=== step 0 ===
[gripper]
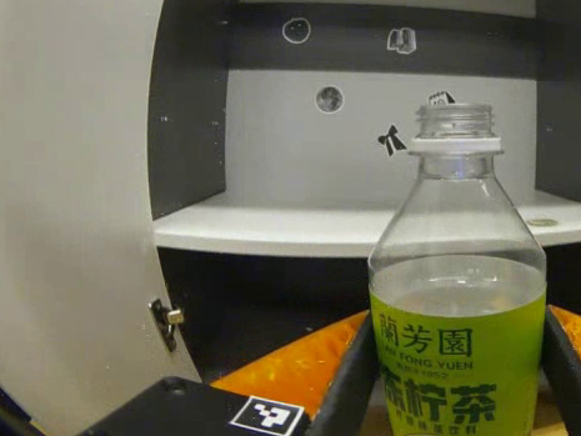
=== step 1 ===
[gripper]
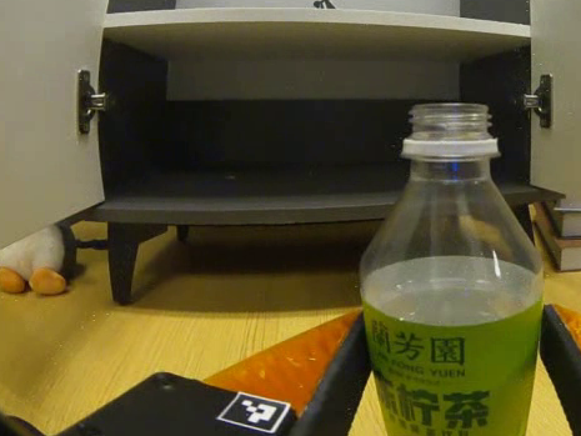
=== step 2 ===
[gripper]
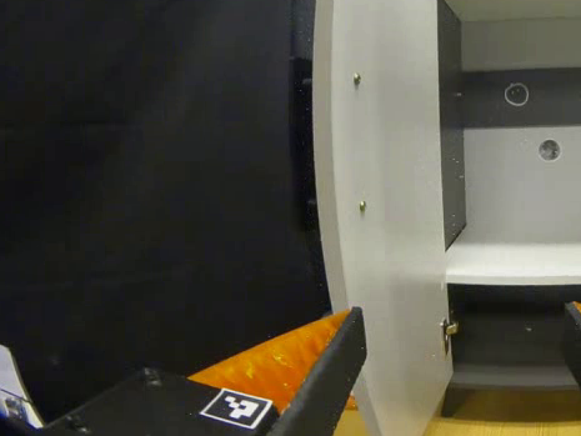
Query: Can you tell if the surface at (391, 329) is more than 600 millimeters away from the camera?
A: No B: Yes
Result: A
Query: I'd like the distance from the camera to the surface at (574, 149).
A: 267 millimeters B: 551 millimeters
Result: B
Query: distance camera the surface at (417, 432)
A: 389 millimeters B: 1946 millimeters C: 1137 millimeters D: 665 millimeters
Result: A
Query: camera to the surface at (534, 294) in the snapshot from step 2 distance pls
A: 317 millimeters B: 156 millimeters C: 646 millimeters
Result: C
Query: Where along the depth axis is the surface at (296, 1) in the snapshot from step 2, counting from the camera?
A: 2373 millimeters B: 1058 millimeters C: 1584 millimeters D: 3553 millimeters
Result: B
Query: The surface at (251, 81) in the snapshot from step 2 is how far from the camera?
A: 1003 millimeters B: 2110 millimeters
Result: A
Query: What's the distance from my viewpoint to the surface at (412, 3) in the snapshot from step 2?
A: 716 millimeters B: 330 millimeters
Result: B
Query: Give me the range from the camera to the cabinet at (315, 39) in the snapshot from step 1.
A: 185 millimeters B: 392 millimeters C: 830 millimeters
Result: B
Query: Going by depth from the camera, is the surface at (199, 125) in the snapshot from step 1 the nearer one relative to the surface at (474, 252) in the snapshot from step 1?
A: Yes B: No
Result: B
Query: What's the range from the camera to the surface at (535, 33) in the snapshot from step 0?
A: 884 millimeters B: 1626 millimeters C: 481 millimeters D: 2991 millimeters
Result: C
